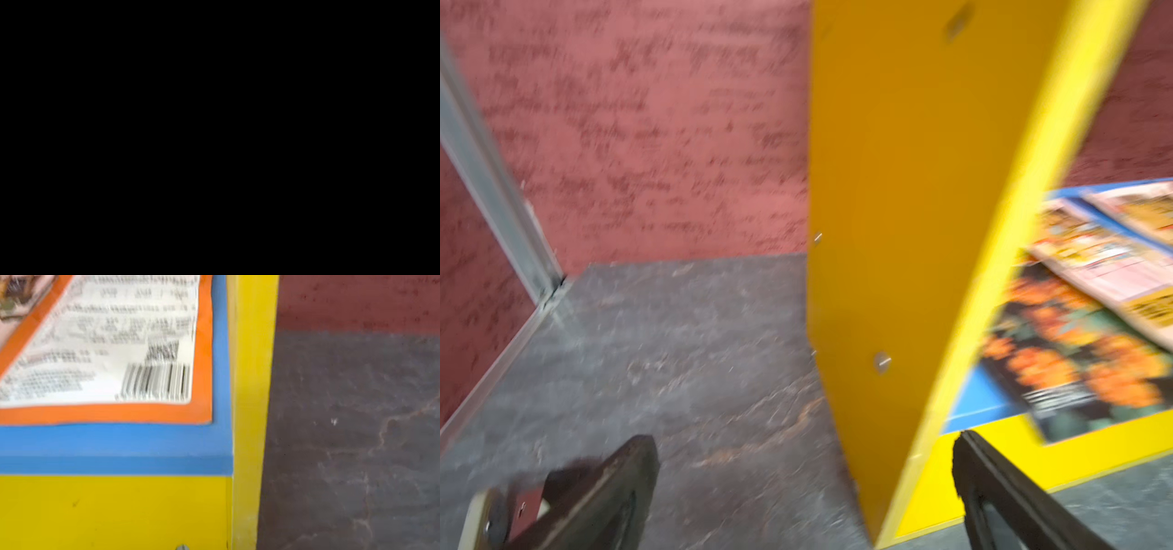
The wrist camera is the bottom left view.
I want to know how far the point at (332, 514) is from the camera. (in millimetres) I'd estimate 297 mm.
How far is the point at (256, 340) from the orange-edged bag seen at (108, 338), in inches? Somewhere around 4.4 in.
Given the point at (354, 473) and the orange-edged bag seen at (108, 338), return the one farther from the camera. The point at (354, 473), I'd say.
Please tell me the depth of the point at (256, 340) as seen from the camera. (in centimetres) It's roughly 11.5 cm from the lens.
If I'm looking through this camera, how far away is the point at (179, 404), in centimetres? It's roughly 16.2 cm from the lens.
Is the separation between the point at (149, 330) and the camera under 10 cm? No
